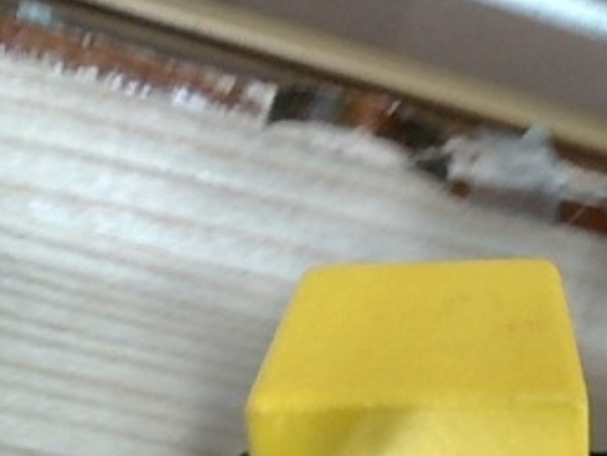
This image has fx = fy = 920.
### Estimate the camera's range to the spot at (36, 419).
Its depth is about 11.6 inches.

### If you measured straight from the spot at (147, 419) to the spot at (532, 372) with a ruler, what would you get?
Somewhere around 7.0 inches.

### So how far away from us is the spot at (532, 372) in this picture?
The camera is 5.5 inches from the spot at (532, 372).

### What's the distance between the spot at (60, 190) and the spot at (36, 419)?
I'd say 3.0 inches.

